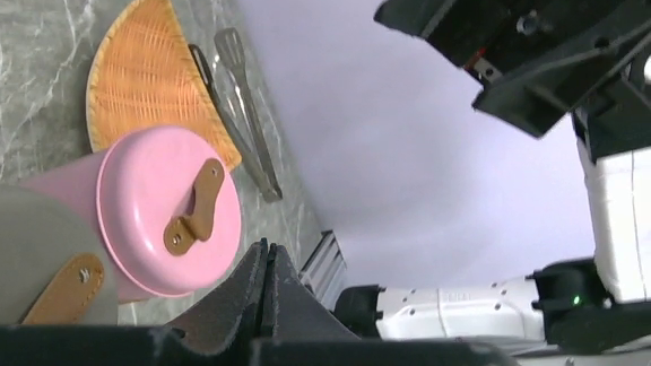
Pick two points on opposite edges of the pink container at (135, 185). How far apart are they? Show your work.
True size ~ 9.5 cm
Edges: (112, 147), (177, 296)
Apparent size = sqrt((177 - 112)**2 + (296 - 147)**2) = 163 px
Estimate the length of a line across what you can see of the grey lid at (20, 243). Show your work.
True size ~ 4.9 cm
Edges: (19, 187), (22, 315)
Apparent size = sqrt((22 - 19)**2 + (315 - 187)**2) = 128 px
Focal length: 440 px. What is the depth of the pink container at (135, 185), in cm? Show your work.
Distance = focal length * true size / apparent size = 440 * 9.5 / 163 = 25.6 cm
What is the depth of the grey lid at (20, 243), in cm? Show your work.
Distance = focal length * true size / apparent size = 440 * 4.9 / 128 = 16.8 cm
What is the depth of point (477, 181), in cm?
79.1
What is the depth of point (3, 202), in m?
0.163
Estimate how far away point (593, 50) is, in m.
0.247
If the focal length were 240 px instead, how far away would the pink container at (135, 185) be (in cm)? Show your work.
Distance = focal length * true size / apparent size = 240 * 9.5 / 163 = 14.0 cm
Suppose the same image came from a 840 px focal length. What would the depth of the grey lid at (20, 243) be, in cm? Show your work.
Distance = focal length * true size / apparent size = 840 * 4.9 / 128 = 32.2 cm
